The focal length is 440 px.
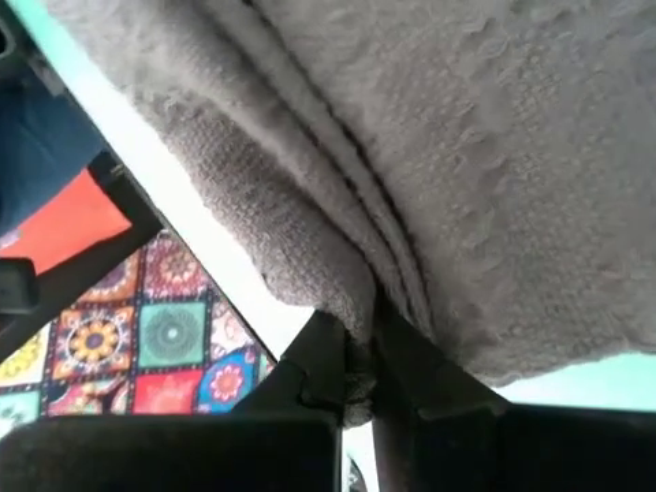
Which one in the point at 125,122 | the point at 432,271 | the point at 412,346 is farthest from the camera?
the point at 125,122

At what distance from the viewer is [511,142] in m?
0.09

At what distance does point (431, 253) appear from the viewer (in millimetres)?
110

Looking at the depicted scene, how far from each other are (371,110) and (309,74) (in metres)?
0.02

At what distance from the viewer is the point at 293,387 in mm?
64

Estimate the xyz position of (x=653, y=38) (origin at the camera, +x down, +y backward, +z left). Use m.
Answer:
(-0.035, -0.077, -0.055)

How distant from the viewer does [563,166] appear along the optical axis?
0.09 metres

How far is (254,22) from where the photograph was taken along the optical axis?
107 millimetres

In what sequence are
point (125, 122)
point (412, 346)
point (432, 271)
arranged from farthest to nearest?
point (125, 122) → point (432, 271) → point (412, 346)

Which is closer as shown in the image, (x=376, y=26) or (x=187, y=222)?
(x=376, y=26)

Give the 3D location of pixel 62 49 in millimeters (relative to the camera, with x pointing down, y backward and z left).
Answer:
(-88, -191, 120)

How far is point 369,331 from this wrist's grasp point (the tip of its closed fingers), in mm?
20

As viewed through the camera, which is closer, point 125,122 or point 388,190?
point 388,190

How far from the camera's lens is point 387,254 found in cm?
10.7

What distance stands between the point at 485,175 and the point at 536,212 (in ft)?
0.04

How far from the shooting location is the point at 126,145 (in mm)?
214

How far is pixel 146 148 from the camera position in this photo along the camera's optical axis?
0.20 metres

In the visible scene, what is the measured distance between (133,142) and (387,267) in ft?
0.52

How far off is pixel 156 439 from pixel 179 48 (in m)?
0.10

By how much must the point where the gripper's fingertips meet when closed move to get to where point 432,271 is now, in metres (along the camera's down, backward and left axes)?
(-0.013, -0.002, -0.022)

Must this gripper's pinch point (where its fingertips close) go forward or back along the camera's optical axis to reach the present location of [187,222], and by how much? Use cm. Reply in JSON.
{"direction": "forward", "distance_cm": 11.9}

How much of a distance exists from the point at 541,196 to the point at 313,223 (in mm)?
49

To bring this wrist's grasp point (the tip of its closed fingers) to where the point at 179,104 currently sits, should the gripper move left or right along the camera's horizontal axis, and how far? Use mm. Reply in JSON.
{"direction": "left", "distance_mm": 41}

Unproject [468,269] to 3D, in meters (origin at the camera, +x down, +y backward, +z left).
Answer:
(0.006, -0.108, -0.033)

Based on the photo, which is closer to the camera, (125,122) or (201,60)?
(201,60)

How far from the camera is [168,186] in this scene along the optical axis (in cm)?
21.6
